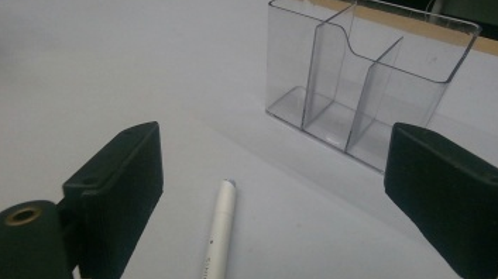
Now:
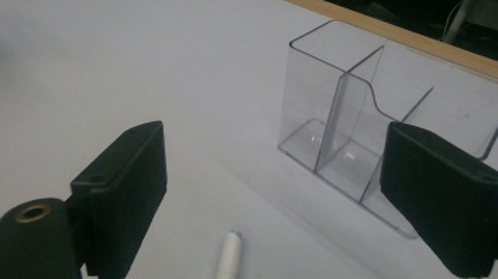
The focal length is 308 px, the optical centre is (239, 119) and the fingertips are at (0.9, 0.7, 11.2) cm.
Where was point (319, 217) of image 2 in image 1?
[308, 167]
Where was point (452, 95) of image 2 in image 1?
[420, 43]
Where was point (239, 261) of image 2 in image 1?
[234, 204]
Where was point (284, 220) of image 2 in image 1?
[275, 171]
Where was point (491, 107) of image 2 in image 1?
[454, 51]
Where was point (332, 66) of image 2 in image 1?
[309, 16]
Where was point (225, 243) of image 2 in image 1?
[219, 190]
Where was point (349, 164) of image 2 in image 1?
[333, 120]
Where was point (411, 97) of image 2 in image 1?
[384, 44]
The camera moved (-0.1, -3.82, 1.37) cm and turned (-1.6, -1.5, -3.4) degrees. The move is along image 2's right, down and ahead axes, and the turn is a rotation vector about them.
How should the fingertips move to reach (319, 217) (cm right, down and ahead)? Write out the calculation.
In image 1: (308, 167)
Lens distortion: small
With the camera's turn undone = (308, 167) rotated by (1.6, 1.5, 3.4) degrees = (313, 163)
Disparity in y = 163 - 217 = -54 px
Pixels from centre = 163 - 119 = 44 px
Depth = (focal length * move down - pixels from centre * move ahead) / disparity = (308 * (-3.82) - 44 * 1.37) / (-54) = (-1176.56 - 60.28) / (-54) = -1236.84 / (-54) = 22.9 cm
Right of the camera = (x - centre x) * depth / focal length = (319 - 239) * 22.9 / 308 = 5.9 cm
Down from the camera = (y - centre y) * depth / focal length = (217 - 119) * 22.9 / 308 = 7.3 cm
Offset = (right, down, depth) - fingertips = (5.9, 7.3, 22.9) - (0.9, 0.7, 11.2) = (5.0, 6.6, 11.7) cm
Would closing now pinch that exact spot? no
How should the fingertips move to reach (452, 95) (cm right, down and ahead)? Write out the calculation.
In image 1: (420, 43)
Lens distortion: small
With the camera's turn undone = (420, 43) rotated by (1.6, 1.5, 3.4) degrees = (437, 44)
Disparity in y = 44 - 95 = -51 px
Pixels from centre = 44 - 119 = -75 px
Depth = (focal length * move down - pixels from centre * move ahead) / disparity = (308 * (-3.82) - (-75) * 1.37) / (-51) = (-1176.56 - (-102.75)) / (-51) = -1073.81 / (-51) = 21.1 cm
Right of the camera = (x - centre x) * depth / focal length = (452 - 239) * 21.1 / 308 = 14.6 cm
Down from the camera = (y - centre y) * depth / focal length = (95 - 119) * 21.1 / 308 = -1.6 cm
Offset = (right, down, depth) - fingertips = (14.6, -1.6, 21.1) - (0.9, 0.7, 11.2) = (13.7, -2.3, 9.9) cm
Would closing now pinch that exact spot? no
